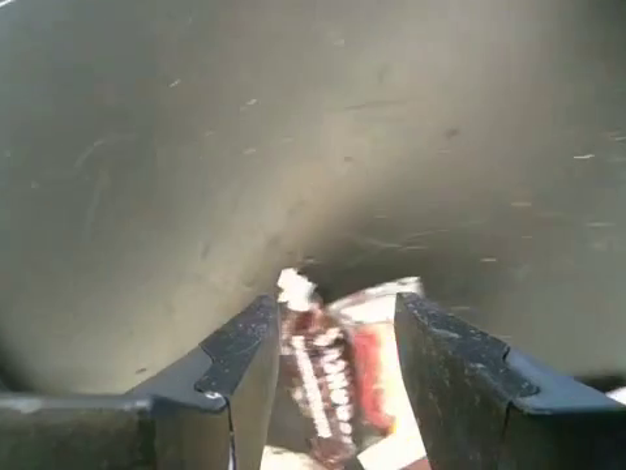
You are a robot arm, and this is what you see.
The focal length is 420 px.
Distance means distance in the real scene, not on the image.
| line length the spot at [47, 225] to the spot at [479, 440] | 214 mm. |
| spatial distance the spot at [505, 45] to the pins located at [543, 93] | Not in the image. |
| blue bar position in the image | Can't see any blue bar. |
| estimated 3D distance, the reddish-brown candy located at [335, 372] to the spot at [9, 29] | 234 mm. |
